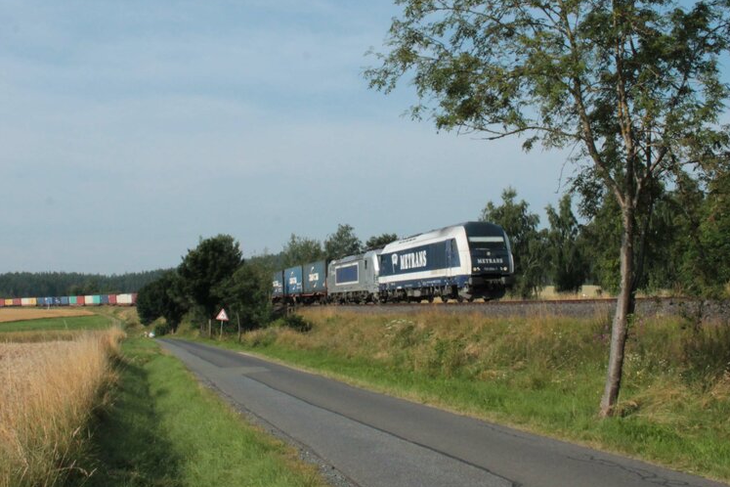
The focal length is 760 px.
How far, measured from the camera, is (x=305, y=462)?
9810mm

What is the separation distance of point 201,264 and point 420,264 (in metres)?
34.0

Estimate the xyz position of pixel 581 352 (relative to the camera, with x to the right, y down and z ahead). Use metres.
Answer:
(4.78, 2.39, 16.85)

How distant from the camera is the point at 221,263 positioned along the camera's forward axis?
66.6 meters

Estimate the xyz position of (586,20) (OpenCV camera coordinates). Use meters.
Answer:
(3.51, -3.54, 11.87)

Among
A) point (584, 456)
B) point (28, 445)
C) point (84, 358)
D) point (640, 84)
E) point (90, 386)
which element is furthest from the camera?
point (84, 358)

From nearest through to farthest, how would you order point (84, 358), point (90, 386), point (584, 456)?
point (584, 456)
point (90, 386)
point (84, 358)

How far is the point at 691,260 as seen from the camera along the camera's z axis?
1270cm

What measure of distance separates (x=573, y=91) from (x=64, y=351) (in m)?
13.4

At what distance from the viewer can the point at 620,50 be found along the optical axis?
1180cm

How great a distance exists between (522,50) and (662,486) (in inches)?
275

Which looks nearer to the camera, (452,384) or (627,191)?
(627,191)

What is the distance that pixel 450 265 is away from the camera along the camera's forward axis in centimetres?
3442

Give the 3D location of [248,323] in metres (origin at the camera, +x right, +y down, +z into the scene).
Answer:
(-8.24, 5.62, 54.14)

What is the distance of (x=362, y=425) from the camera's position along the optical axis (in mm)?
12704

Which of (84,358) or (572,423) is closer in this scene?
(572,423)

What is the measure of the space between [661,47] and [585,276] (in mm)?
43761

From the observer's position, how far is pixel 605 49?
38.8ft

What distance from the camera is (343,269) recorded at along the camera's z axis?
5489cm

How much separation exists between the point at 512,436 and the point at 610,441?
4.68 ft

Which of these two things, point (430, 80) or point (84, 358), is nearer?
point (430, 80)

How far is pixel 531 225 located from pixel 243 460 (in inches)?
2050

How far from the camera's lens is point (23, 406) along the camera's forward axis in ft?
30.1
